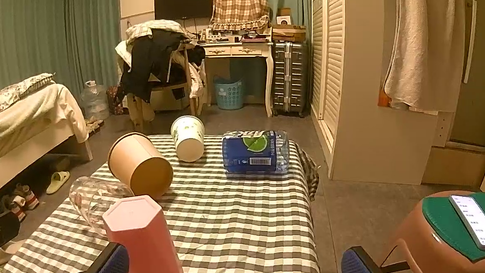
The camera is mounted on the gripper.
Q1. When the white paper cup at (186, 132) is moved to the pink hexagonal cup at (136, 223), is the motion up or down in the image?
A1. Down

Q2. camera fixed. does the pink hexagonal cup at (136, 223) move left or right to get centred horizontally?
A2. Right

Q3. Which is it for the pink hexagonal cup at (136, 223) to reach the white paper cup at (186, 132): farther from the camera, or closer to it?
A3. Farther

